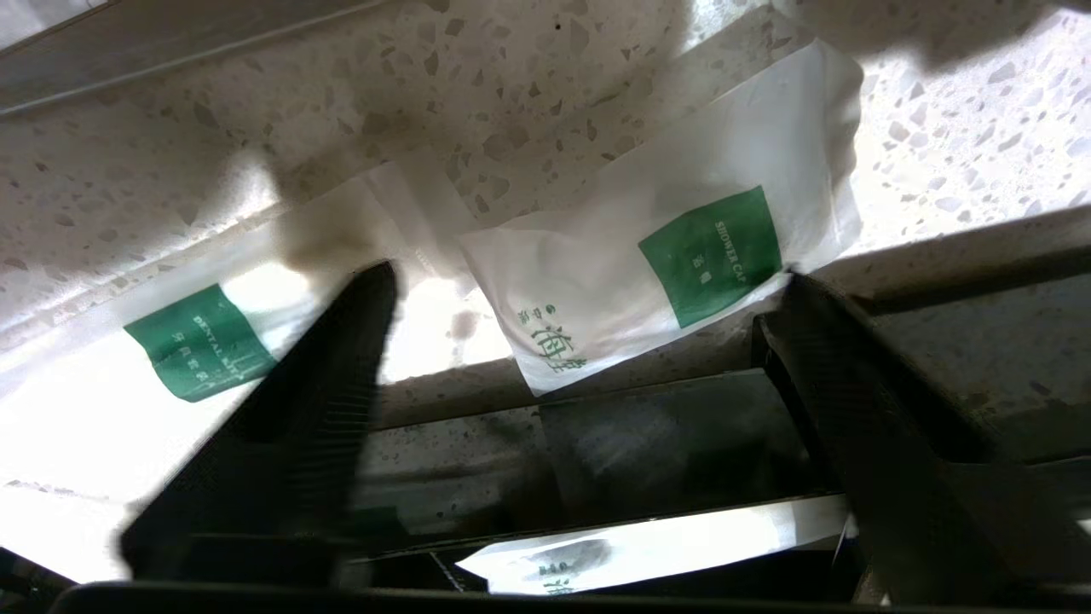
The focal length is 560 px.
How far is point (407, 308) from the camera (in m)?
0.142
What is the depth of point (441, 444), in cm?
16.7
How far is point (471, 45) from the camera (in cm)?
10.5
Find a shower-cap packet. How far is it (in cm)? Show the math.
Pixel: (682, 248)
Edges: (501, 327), (853, 133)
Size in the image = √((853 - 501)² + (327 - 133)²) = 402 px
True size ≈ 8.9 cm
Depth = focal length · true size / size in the image = 560 · 8.9 / 402 = 12.4 cm
